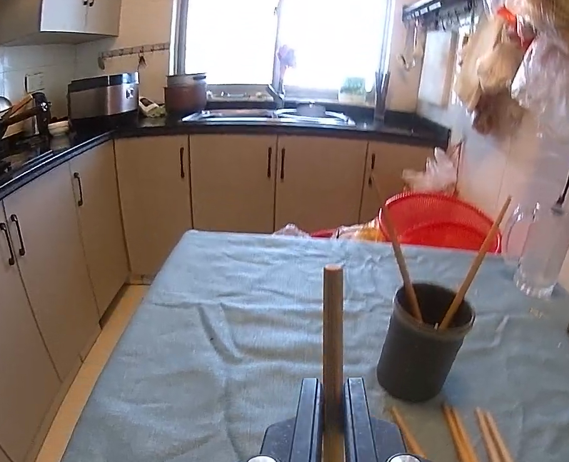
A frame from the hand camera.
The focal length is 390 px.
### please estimate depth for the point at <3, 316>
In millimeters, please. Number only.
851

### please estimate depth for the point at <166, 265>
In millimeters, please. Number only.
579

### please estimate depth for the point at <43, 292>
In millimeters, please. Number only.
1069

